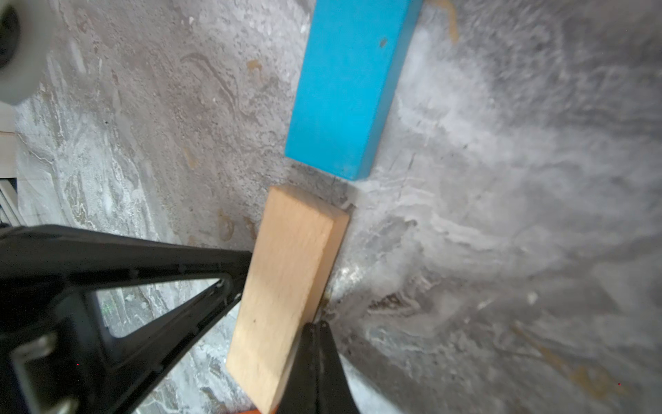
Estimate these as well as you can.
nearest pick (the surface at (x=321, y=315), the surface at (x=187, y=87)) = the surface at (x=321, y=315)
farther from viewpoint the surface at (x=567, y=299) vs the surface at (x=398, y=366) = the surface at (x=398, y=366)
farthest of the surface at (x=253, y=99) and the surface at (x=64, y=184) = the surface at (x=64, y=184)
the surface at (x=64, y=184) → the surface at (x=157, y=192) length = 16cm
the surface at (x=157, y=192) depth value = 15cm
the surface at (x=321, y=315) ↔ the surface at (x=187, y=87) distance = 13cm
3D distance between the surface at (x=398, y=366) and the surface at (x=253, y=99) = 12cm
